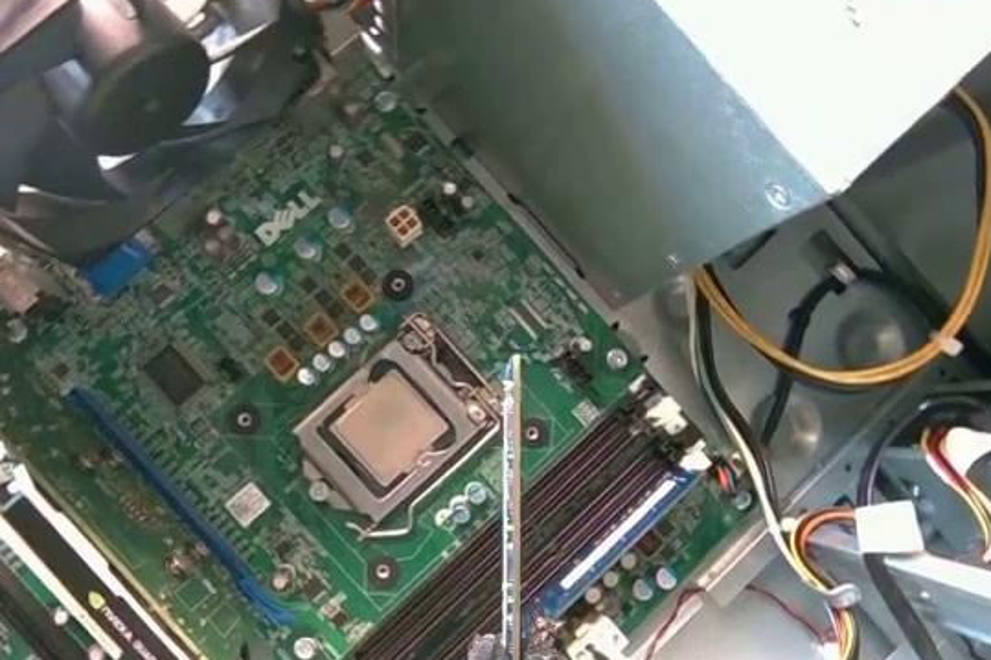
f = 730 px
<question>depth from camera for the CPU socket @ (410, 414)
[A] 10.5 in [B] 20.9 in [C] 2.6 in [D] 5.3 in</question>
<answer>[A]</answer>
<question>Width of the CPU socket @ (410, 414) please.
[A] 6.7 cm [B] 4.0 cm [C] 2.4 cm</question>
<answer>[A]</answer>
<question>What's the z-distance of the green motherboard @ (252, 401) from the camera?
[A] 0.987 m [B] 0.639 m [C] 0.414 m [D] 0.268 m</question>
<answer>[D]</answer>
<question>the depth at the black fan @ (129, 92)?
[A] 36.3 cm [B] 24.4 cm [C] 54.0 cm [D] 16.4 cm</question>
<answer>[D]</answer>
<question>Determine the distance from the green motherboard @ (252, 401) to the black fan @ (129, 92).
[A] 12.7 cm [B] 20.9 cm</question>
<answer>[A]</answer>
